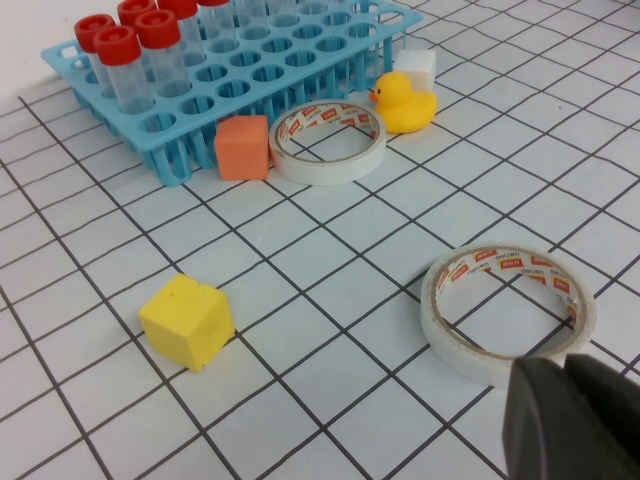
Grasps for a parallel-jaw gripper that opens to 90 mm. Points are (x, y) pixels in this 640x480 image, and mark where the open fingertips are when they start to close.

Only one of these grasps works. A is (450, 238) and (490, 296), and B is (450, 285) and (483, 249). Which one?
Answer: A

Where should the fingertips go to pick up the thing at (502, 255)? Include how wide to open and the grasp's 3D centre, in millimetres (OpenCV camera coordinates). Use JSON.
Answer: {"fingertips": [[404, 288], [464, 301]], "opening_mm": 36, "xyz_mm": [66, 29, 360]}

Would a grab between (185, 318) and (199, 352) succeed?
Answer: No

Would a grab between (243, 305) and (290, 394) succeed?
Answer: No

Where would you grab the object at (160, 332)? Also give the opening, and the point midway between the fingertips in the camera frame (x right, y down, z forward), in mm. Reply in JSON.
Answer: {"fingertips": [[157, 381], [234, 296]], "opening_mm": 67, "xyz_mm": [-70, 51, 344]}

